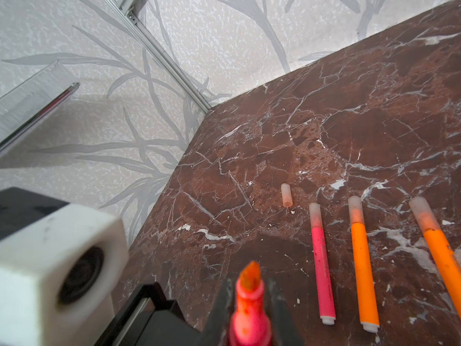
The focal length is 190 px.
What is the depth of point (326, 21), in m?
0.482
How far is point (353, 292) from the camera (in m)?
0.211
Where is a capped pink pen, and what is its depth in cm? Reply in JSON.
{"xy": [322, 263], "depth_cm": 23.1}
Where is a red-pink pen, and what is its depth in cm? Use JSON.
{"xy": [249, 326], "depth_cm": 6.3}
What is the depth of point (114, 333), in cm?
10.6
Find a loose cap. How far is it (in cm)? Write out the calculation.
Position in the image: (287, 195)
Opposite edges: (284, 183), (288, 207)
Span in the image = √((288 − 284)² + (207 − 183)²) = 24 px
Real span ≈ 3.9 cm
Distance = focal length × real span ÷ span in the image = 190 × 3.9 ÷ 24 = 30.9 cm
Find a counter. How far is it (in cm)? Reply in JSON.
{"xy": [397, 104], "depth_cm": 30.5}
